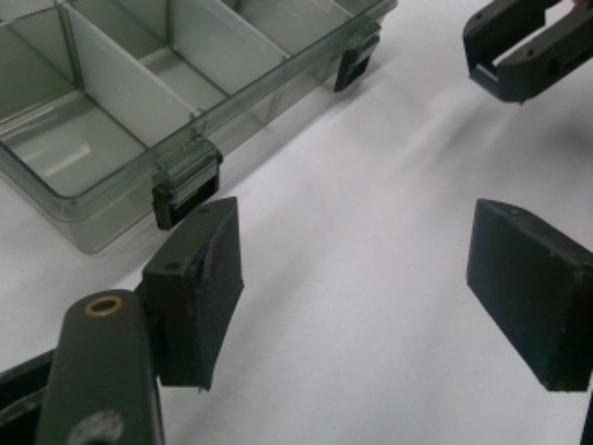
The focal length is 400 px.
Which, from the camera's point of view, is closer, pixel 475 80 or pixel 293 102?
pixel 475 80

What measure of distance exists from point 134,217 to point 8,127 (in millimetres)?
65

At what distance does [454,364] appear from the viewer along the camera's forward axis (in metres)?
0.160

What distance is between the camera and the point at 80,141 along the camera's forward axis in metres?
0.162

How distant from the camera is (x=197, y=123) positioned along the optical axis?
0.433ft

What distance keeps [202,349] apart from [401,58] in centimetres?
22.8

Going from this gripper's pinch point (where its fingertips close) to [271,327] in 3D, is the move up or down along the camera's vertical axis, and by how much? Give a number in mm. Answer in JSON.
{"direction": "down", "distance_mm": 36}

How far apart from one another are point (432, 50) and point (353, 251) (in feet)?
0.553

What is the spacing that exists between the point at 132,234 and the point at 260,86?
7.2 cm

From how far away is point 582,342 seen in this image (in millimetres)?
61

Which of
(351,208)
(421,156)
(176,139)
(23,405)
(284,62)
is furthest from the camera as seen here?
(421,156)

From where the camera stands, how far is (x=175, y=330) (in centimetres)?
7.6

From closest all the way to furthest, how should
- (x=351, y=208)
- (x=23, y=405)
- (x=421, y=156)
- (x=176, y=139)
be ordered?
(x=23, y=405) → (x=176, y=139) → (x=351, y=208) → (x=421, y=156)

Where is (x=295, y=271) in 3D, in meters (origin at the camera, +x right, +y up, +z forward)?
(0.000, -0.020, 0.161)

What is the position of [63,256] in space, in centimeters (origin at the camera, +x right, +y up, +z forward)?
(-7.9, -1.2, 14.1)

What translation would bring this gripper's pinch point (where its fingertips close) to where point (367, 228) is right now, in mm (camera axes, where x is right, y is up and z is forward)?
(17, -1, 69)

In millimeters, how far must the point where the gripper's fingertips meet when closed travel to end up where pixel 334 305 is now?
57

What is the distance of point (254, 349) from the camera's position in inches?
5.63

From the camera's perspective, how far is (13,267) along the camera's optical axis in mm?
135

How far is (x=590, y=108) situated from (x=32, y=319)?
13.98 inches

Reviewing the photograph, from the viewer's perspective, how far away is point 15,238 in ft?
0.457

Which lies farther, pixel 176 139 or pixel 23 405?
pixel 176 139

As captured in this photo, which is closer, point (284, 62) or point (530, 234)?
point (530, 234)

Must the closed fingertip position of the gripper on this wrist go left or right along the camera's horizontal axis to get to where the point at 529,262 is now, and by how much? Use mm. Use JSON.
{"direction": "right", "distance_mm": 26}

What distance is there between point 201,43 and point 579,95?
27.5cm

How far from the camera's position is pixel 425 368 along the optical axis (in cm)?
15.6

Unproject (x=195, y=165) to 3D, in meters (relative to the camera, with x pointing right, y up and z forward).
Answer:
(-0.033, 0.019, 0.135)
